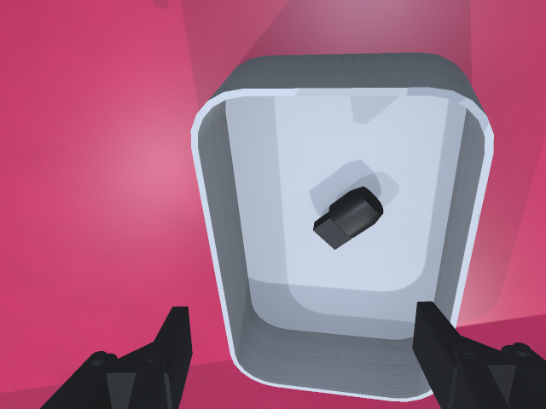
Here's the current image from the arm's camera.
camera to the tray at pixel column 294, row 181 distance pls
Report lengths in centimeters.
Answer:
About 22.2cm
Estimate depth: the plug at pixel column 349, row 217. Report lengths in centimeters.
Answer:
About 20.9cm
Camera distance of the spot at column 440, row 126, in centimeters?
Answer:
About 19.3cm
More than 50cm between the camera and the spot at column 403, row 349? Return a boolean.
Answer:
False
